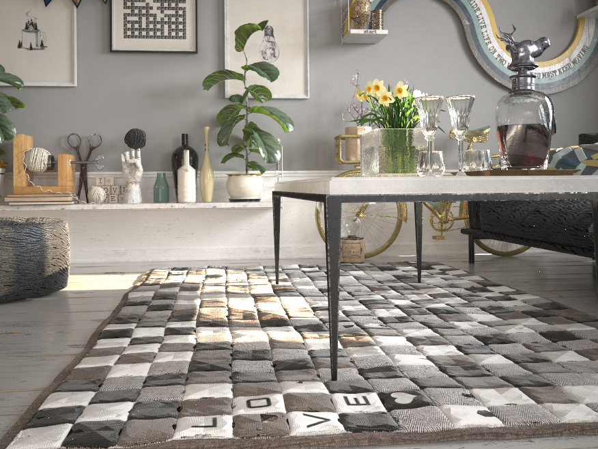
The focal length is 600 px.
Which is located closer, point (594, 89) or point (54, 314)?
point (54, 314)

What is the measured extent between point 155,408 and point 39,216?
3.04 meters

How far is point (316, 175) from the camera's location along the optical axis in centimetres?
416

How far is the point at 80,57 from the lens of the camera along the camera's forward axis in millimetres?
3916

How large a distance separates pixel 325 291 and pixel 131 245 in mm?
1805

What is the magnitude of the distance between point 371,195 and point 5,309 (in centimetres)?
174

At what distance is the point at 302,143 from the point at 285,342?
250 centimetres

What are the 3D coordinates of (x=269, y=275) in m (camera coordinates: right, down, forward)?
(-0.16, 0.27, 3.23)

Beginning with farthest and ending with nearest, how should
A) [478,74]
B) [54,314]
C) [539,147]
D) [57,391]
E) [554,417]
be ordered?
[478,74] > [54,314] > [539,147] > [57,391] > [554,417]

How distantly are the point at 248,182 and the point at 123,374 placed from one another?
2384mm

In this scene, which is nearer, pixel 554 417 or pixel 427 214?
pixel 554 417

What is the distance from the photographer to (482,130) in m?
4.01

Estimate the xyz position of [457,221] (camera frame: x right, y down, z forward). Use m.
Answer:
(1.12, -0.02, 4.32)

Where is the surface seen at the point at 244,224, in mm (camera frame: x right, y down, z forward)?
(-371, -1, 4124)

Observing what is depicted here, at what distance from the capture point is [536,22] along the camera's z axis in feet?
14.2

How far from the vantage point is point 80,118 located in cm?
394

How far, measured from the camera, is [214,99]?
4048mm

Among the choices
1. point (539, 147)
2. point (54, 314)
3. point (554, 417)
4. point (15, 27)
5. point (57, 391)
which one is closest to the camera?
point (554, 417)

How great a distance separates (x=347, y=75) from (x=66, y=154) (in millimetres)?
1934

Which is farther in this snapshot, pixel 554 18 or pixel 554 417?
pixel 554 18

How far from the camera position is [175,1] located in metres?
3.95

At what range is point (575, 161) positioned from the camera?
3.17 meters

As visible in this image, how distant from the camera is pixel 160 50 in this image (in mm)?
3949
